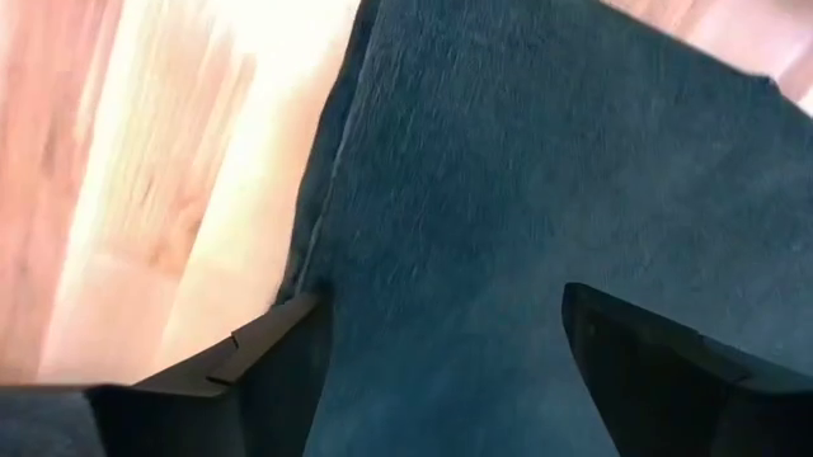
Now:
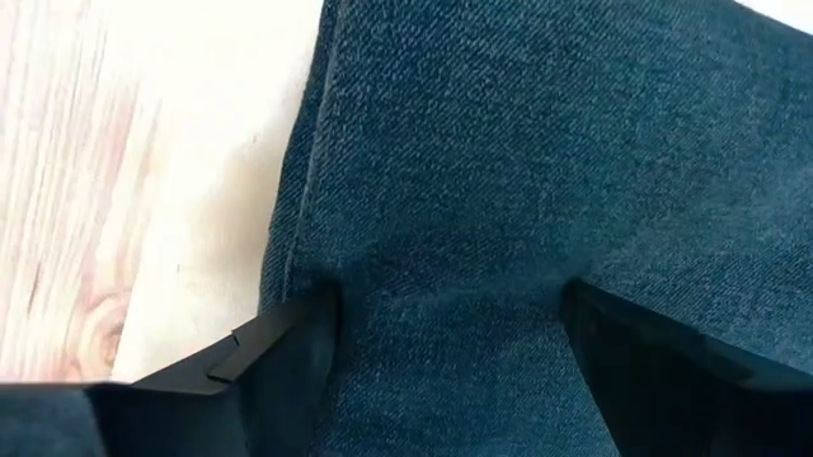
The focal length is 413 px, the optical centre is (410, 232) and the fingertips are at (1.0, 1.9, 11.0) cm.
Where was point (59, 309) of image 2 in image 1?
[161, 205]
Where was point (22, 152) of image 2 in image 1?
[147, 98]
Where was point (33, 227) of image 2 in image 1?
[153, 149]
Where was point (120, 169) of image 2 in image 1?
[211, 112]
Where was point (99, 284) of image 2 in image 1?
[190, 191]
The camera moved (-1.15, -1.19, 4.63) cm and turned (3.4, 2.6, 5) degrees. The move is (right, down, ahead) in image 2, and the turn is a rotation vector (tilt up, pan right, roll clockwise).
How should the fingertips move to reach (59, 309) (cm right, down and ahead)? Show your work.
Match in image 1: (161, 205)
Lens distortion: small
Corrected for the turn = (161, 205) rotated by (-3.4, -2.6, -5) degrees = (134, 252)
Parallax in x = 134 - 59 = 75 px
Pixels from centre = 134 - 410 = -276 px
Depth = (focal length * move right - pixels from centre * move ahead) / parallax = (413 * (-1.15) - (-276) * 4.63) / 75 = (-474.95 - (-1277.88)) / 75 = 802.93 / 75 = 10.7 cm
Right of the camera = (x - centre x) * depth / focal length = (59 - 410) * 10.7 / 413 = -9.1 cm
Down from the camera = (y - centre y) * depth / focal length = (309 - 232) * 10.7 / 413 = 2.0 cm
Offset = (right, down, depth) - fingertips = (-9.1, 2.0, 10.7) - (1.0, 1.9, 11.0) = (-10.1, 0.1, -0.3) cm
Would closing now pinch that exact spot? no
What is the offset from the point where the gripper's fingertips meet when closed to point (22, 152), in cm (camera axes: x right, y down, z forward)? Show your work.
Match in image 1: (147, 98)
Lens distortion: small
Corrected for the turn = (147, 98) rotated by (-3.4, -2.6, -5) degrees = (114, 145)
Parallax in x = 114 - 22 = 92 px
Pixels from centre = 114 - 410 = -296 px
Depth = (focal length * move right - pixels from centre * move ahead) / parallax = (413 * (-1.15) - (-296) * 4.63) / 92 = (-474.95 - (-1370.48)) / 92 = 895.53 / 92 = 9.7 cm
Right of the camera: about -9.3 cm
Down from the camera: about -1.9 cm
Offset = (right, down, depth) - fingertips = (-9.3, -1.9, 9.7) - (1.0, 1.9, 11.0) = (-10.3, -3.8, -1.3) cm
Would closing now pinch that exact spot? no
